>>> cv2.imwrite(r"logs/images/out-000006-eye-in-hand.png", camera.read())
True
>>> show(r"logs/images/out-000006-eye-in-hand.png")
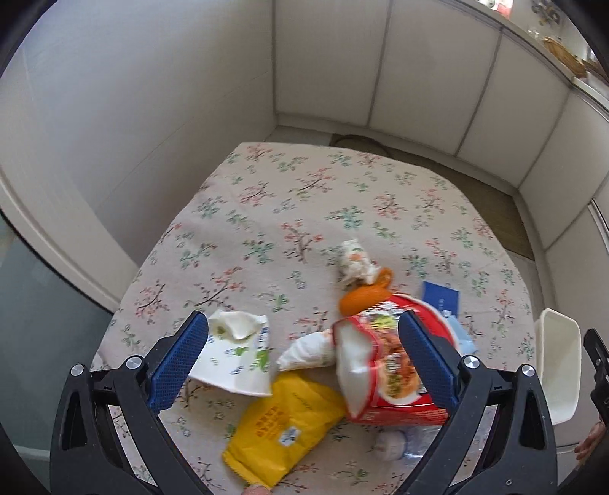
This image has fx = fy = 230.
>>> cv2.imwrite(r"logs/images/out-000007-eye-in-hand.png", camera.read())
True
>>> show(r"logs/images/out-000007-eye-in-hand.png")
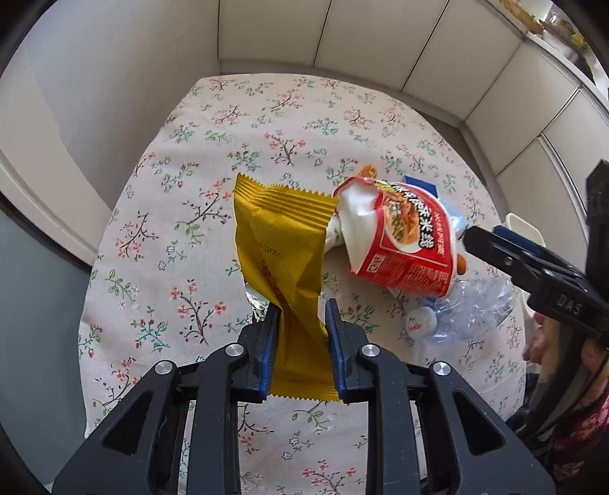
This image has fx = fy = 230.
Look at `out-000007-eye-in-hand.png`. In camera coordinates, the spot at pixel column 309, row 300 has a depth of 9.4cm.
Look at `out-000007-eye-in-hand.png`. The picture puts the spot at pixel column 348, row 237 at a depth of 18.1cm.
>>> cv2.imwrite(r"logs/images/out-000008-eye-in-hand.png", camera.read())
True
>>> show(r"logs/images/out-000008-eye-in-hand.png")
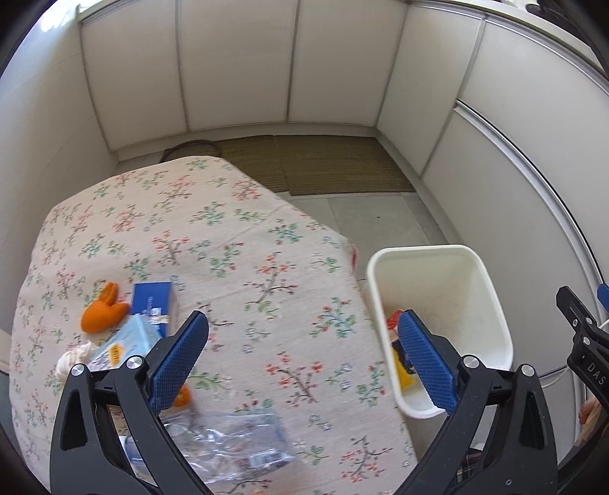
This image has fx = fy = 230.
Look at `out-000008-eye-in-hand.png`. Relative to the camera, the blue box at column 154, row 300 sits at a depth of 21.2cm.
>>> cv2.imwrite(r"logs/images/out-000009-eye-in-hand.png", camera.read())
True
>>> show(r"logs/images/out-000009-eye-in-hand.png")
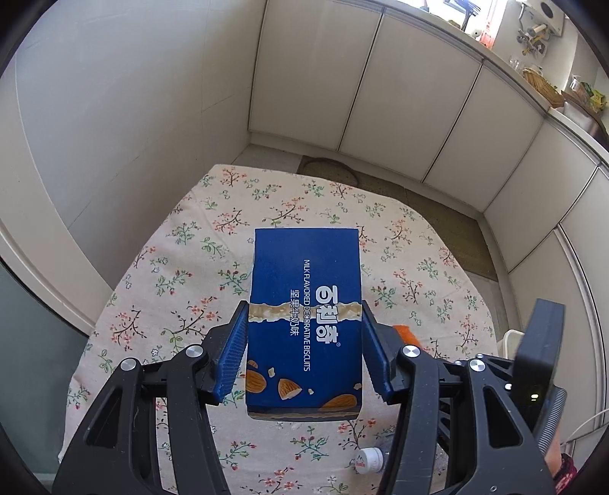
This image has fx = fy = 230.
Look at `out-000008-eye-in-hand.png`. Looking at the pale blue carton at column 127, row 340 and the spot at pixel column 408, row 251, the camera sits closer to the pale blue carton at column 127, row 340.
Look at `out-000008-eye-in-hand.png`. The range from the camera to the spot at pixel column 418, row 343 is 8.5cm.
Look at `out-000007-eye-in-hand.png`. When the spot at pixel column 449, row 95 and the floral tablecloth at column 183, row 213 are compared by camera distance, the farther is the spot at pixel column 449, row 95.
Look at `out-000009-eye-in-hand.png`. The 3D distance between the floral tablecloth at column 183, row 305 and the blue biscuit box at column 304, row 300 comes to 21.0cm.
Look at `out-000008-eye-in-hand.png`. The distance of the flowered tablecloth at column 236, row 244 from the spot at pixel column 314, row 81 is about 77.0cm.
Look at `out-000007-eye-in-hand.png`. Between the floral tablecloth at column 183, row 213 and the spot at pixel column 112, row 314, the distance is 13.2cm.
